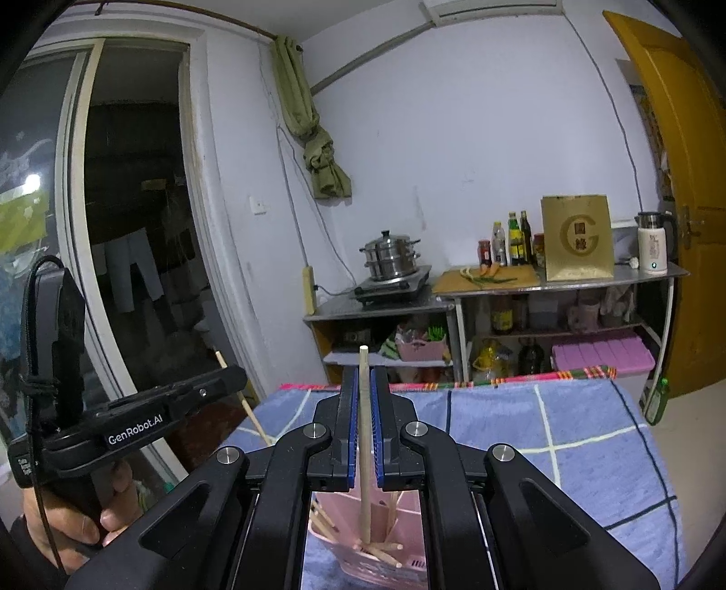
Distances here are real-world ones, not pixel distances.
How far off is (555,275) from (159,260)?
3.20 metres

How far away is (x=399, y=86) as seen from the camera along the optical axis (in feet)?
4.01

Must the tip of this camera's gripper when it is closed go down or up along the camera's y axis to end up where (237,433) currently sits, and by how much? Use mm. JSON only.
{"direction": "down", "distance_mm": 245}

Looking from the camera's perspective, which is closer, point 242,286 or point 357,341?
point 242,286

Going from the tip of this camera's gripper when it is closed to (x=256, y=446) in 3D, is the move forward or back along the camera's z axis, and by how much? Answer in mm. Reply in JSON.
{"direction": "forward", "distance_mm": 344}

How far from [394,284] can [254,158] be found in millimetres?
910

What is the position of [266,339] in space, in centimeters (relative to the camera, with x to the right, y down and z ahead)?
(-42.9, 15.5, 120.4)

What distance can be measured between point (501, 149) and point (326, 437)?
1.53 meters

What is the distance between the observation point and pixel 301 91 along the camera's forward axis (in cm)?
123.3

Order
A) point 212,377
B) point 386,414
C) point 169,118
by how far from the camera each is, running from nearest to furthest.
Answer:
point 386,414
point 212,377
point 169,118

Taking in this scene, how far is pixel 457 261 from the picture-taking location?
1457 mm

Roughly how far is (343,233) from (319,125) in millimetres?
729

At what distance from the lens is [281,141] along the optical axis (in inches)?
50.87

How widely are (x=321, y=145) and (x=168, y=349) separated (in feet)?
9.12

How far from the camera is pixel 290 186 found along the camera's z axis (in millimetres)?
1367

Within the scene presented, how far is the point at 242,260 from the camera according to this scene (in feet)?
3.65

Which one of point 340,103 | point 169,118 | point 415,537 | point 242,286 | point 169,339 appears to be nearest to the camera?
point 415,537

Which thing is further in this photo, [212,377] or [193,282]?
[193,282]

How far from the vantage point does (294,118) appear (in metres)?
1.28

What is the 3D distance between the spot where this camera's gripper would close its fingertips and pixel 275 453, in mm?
67

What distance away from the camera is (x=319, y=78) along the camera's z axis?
1.34 m

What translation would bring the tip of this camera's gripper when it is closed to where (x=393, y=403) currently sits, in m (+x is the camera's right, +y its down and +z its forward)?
(0.010, -0.002, -0.036)

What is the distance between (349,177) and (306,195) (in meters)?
0.30

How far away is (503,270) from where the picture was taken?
115.4cm

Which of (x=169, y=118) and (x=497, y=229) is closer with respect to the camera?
(x=497, y=229)

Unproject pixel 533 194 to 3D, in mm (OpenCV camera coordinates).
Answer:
(875, -557, 1141)

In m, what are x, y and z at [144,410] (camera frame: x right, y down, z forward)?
(-0.095, 0.046, 0.088)
